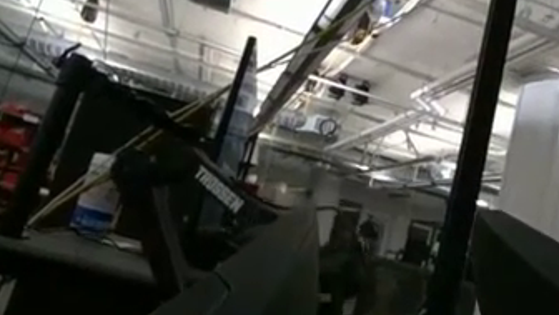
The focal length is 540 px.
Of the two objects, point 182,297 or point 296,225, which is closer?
point 182,297

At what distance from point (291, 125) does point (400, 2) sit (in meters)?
1.775

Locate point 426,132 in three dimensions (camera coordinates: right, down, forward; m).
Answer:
(1.240, -0.209, 4.415)

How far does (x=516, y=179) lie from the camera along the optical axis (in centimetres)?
332.9

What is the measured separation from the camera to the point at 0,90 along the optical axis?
4.393 metres

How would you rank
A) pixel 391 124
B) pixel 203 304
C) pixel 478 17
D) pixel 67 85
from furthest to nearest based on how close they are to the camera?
pixel 391 124 > pixel 478 17 > pixel 67 85 > pixel 203 304

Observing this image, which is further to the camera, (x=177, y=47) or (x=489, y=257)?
(x=177, y=47)

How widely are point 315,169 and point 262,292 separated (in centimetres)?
456.2

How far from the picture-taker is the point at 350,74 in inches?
169.48

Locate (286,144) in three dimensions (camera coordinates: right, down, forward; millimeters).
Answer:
(76, -115, 4589)

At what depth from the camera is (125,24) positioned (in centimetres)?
448.3

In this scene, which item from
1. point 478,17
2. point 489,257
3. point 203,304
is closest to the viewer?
point 203,304

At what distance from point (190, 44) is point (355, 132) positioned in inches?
60.45

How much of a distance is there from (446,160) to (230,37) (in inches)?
81.15

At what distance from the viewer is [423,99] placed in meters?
4.054

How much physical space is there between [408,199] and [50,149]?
3844 mm

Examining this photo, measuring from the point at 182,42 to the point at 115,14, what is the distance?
546 millimetres

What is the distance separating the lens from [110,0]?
13.719 feet

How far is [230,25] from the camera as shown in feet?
12.989

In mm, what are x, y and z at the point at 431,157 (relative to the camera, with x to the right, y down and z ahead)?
(1296, 1, 4465)

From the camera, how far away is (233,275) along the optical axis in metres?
0.076

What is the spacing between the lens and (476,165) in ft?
2.487

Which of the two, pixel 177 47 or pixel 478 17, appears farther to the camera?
pixel 177 47
